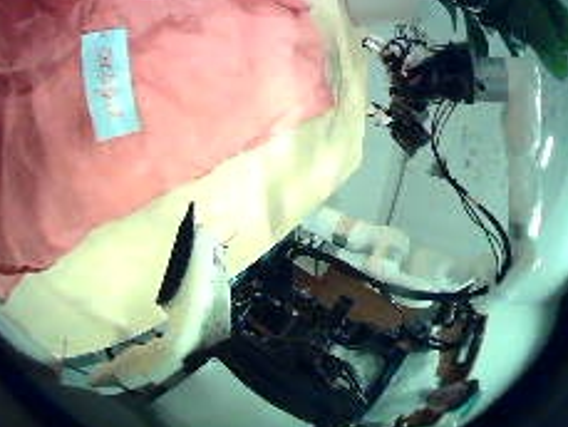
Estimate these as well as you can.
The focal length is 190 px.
> quick q: the point at (x=117, y=107) under 7 cm from the cam? True or false?
False
> I want to know how far the point at (x=328, y=214) is from the camera.
57.2 cm.
> Check which of the point at (x=127, y=212) and the point at (x=378, y=11) is farther from the camera.
The point at (x=378, y=11) sits farther back.
> is the point at (x=157, y=251) further away than 20 cm from cam
True or false?
True
> I'd like to know which is nearer the camera: the point at (x=375, y=175) or the point at (x=370, y=294).
The point at (x=375, y=175), I think.
